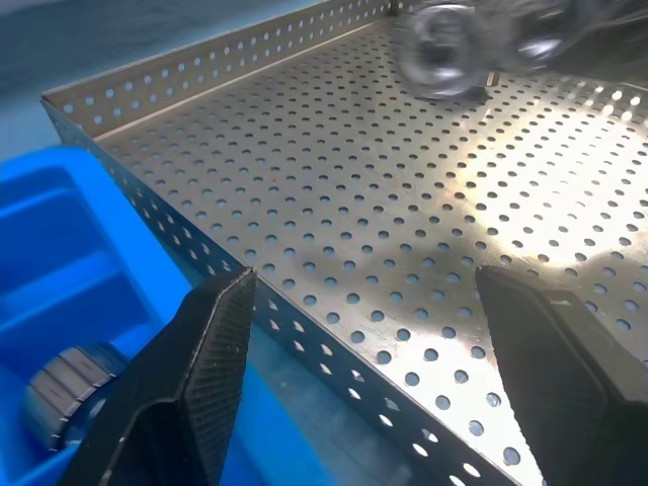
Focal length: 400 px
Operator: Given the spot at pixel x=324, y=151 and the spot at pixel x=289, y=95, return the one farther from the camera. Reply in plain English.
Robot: Of the spot at pixel x=324, y=151 and the spot at pixel x=289, y=95, the camera is farther from the spot at pixel x=289, y=95.
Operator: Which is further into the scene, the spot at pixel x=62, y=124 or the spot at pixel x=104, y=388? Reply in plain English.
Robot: Comparing how far the spot at pixel x=62, y=124 and the spot at pixel x=104, y=388 are from the camera, the farther is the spot at pixel x=62, y=124.
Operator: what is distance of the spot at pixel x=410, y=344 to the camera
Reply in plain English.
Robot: Along the camera's viewing axis, the spot at pixel x=410, y=344 is 18.4 centimetres out.
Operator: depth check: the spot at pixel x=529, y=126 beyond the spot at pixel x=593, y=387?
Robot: yes
